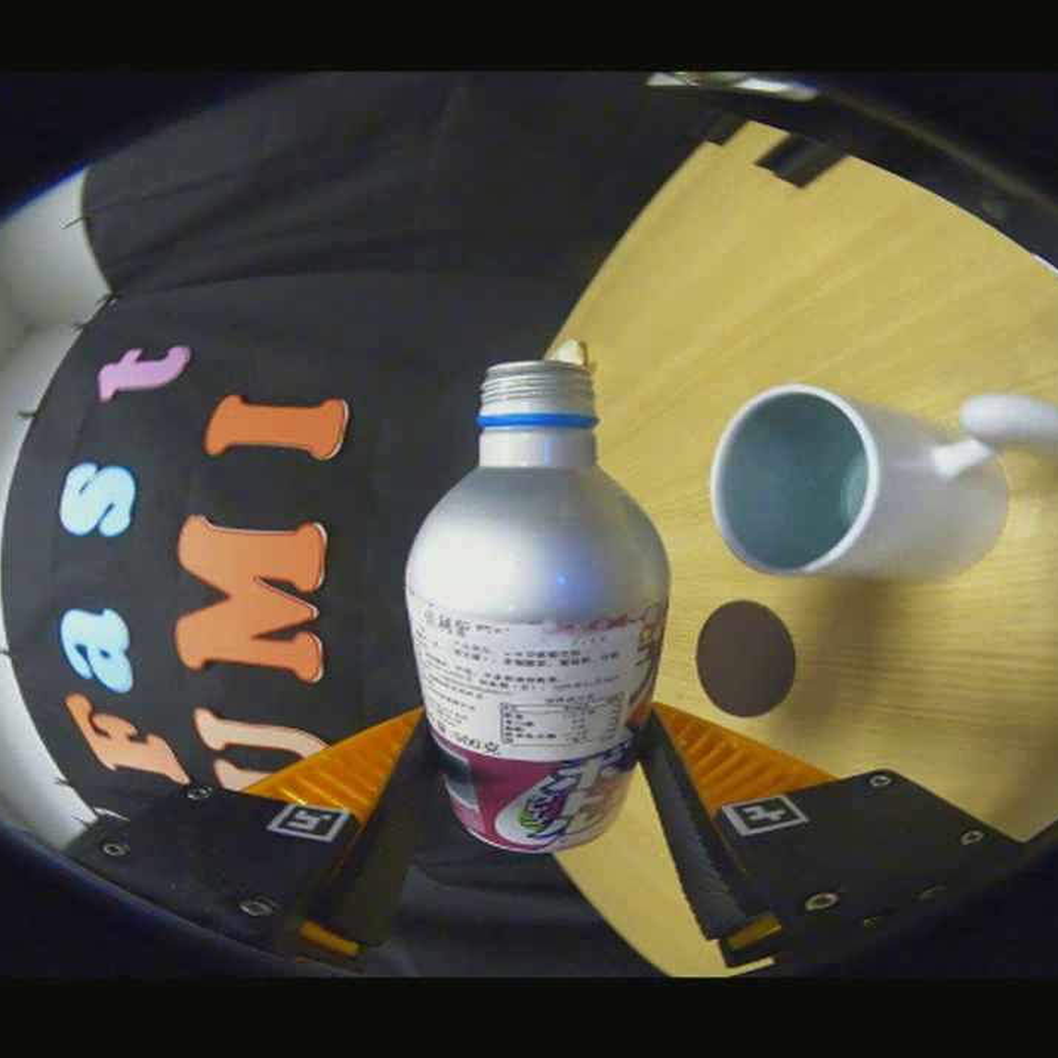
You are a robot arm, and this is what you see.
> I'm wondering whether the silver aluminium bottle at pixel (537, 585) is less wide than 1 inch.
No
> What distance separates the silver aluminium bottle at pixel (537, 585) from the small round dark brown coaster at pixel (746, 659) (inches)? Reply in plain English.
roughly 6.8 inches
